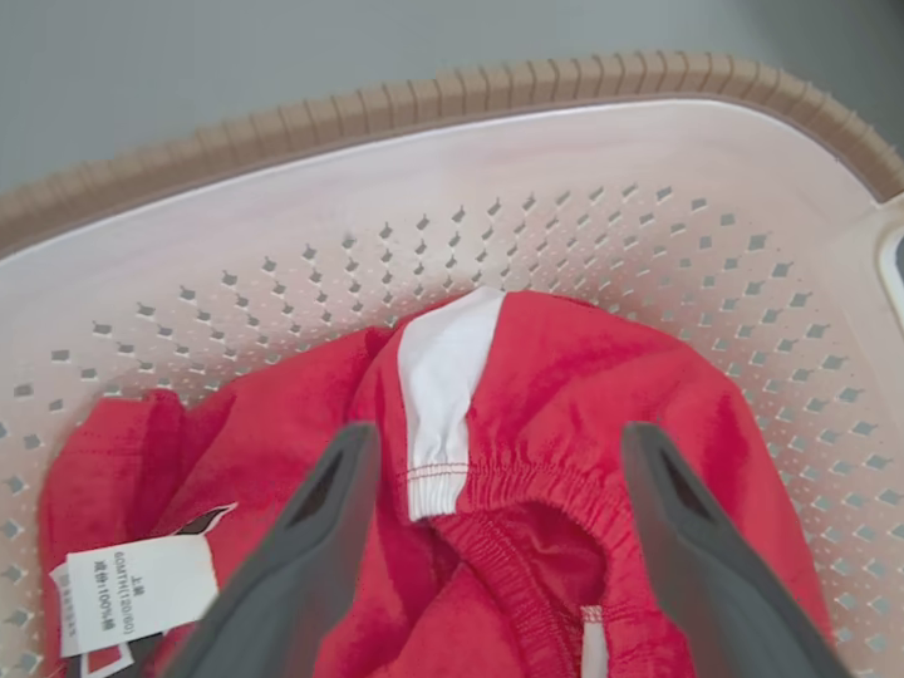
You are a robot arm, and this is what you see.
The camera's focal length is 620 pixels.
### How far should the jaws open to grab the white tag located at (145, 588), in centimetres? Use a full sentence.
The real-world width of the white tag located at (145, 588) is close to 2.5 cm.

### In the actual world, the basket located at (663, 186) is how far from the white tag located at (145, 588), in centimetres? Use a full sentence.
The Euclidean distance from the basket located at (663, 186) to the white tag located at (145, 588) measures 20.2 cm.

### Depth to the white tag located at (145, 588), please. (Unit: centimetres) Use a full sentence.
The estimated depth of the white tag located at (145, 588) from the camera is 16.4 cm.

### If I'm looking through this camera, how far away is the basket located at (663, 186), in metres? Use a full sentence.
In this image, the depth of the basket located at (663, 186) is roughly 0.211 m.

